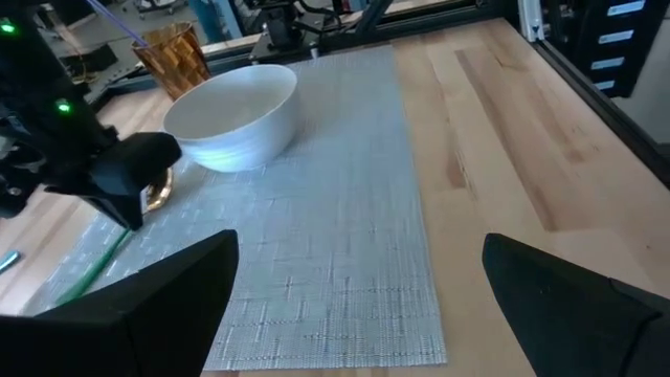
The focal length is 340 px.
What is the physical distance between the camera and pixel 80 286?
1.067 feet

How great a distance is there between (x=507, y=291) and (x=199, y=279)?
8.2cm

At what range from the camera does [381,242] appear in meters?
0.283

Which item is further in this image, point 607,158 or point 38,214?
point 38,214

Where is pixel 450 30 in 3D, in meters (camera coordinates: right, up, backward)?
(0.191, 0.272, -0.569)

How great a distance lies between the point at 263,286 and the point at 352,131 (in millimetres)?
218

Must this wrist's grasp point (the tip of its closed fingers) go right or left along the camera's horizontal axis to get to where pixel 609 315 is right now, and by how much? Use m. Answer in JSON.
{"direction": "right", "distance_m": 0.042}

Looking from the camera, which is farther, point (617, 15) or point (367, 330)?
point (617, 15)

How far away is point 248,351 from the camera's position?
9.47 inches

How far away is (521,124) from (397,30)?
0.326 metres

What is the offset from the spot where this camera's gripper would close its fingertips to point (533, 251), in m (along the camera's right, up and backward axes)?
(0.042, 0.003, 0.020)

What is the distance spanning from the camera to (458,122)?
381 millimetres

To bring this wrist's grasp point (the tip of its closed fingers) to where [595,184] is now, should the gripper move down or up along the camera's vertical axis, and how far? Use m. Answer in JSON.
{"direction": "up", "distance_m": 0.025}

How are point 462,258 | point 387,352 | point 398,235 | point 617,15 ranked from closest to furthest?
point 387,352 < point 462,258 < point 398,235 < point 617,15

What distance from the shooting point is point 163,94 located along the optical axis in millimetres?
650

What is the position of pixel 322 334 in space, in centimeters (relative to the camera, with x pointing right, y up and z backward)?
(-1.0, -10.0, -23.7)

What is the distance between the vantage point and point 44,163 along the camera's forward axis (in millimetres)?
280

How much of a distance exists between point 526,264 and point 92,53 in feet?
17.360

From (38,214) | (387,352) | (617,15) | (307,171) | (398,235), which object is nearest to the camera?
(387,352)

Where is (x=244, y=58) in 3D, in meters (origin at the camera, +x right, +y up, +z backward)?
(-0.181, 0.260, -0.656)

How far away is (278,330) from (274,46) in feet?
1.763

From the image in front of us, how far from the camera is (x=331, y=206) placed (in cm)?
32.8

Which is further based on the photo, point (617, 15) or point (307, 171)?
point (617, 15)

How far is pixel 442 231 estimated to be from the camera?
278mm

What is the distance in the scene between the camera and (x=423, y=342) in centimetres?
21.8

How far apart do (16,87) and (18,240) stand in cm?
25.0

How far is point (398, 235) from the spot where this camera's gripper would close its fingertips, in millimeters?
181
